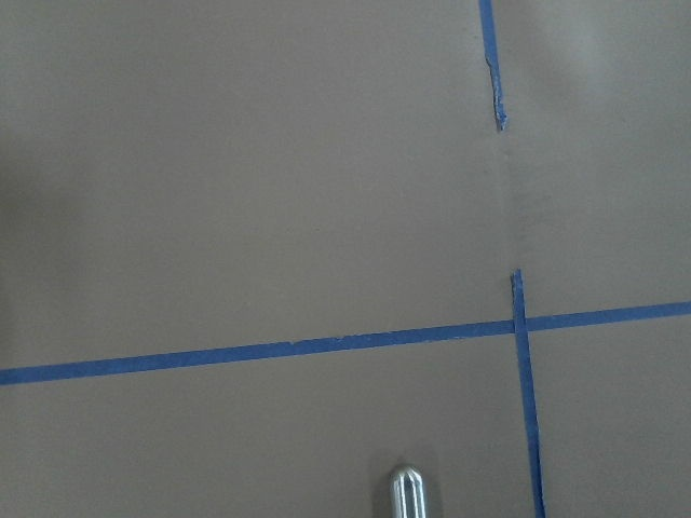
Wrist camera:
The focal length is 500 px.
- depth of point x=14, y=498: 31.5 cm.
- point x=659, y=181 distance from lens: 39.2 cm.
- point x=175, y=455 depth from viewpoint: 32.9 cm.
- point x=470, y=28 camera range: 38.4 cm.
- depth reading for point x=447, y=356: 35.9 cm.
